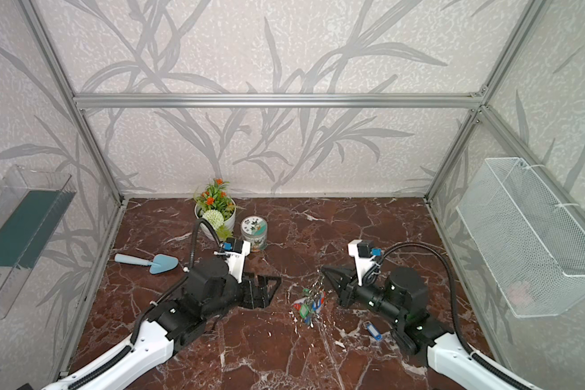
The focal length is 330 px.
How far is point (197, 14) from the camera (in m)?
0.820
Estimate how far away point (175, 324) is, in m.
0.556
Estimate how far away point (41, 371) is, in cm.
85.3
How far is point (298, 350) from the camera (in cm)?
87.9
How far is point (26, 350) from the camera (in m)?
0.800
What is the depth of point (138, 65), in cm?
91.2
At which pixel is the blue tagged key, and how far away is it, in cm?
(370, 328), 91.1 cm
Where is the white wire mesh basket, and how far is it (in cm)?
(539, 268), 78.2 cm
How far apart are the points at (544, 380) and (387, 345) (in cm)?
35.1
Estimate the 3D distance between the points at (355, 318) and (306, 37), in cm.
77.5
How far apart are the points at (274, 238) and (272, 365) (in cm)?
41.6
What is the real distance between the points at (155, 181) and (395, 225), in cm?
89.5
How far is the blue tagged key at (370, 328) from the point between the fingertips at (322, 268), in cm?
27.5
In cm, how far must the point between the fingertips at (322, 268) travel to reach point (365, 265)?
12.1
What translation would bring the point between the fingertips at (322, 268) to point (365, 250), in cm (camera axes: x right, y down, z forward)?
6.7, -5.1, -11.3
